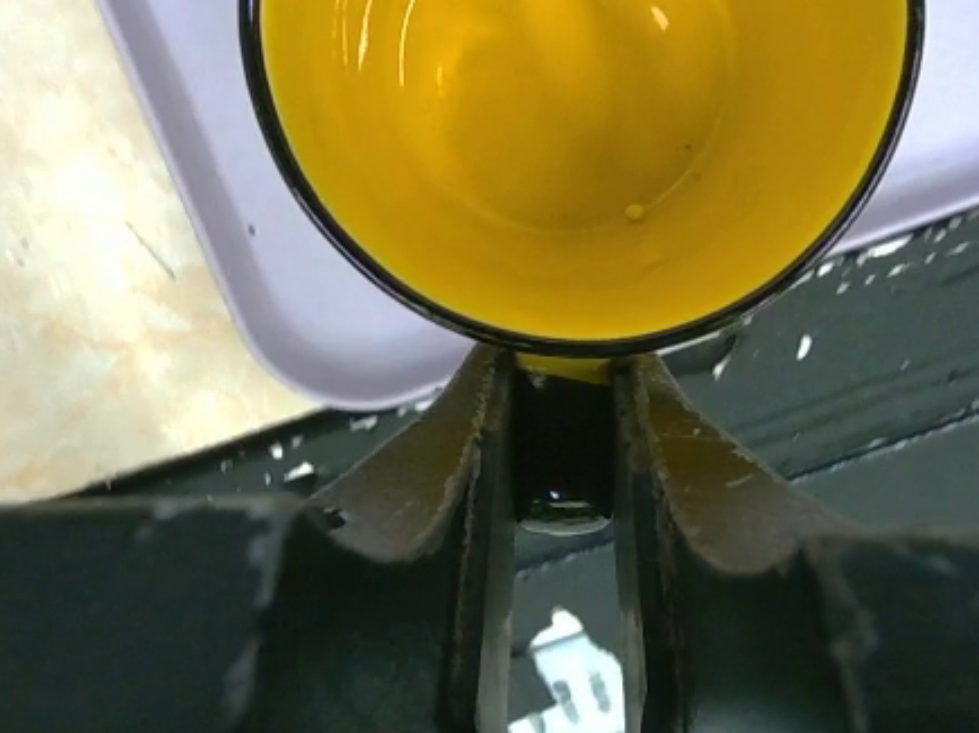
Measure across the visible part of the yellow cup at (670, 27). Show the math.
Actual size: about 8.7 cm
Opposite edges: (242, 27), (921, 27)
Size in the image = 921 - 242 = 679 px
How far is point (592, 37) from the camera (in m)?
0.166
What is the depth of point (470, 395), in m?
0.113
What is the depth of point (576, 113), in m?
0.169
